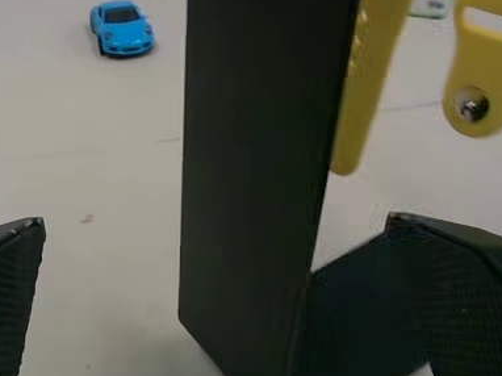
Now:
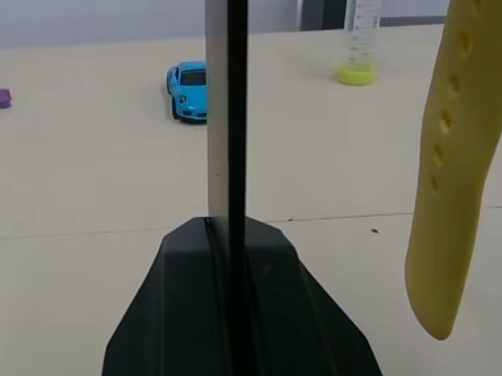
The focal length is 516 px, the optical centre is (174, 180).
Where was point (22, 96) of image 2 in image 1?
out of view
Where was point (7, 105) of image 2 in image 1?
out of view
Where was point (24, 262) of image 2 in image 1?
out of view
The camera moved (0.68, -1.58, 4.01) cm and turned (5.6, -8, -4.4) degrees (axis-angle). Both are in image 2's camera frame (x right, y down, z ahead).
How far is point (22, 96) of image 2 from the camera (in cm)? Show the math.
Same point in image 1: out of view, so can't triangulate
Depth by eye ≈ 47.6 cm
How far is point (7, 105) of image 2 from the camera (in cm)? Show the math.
Same point in image 1: out of view, so can't triangulate
Depth by eye ≈ 45.3 cm
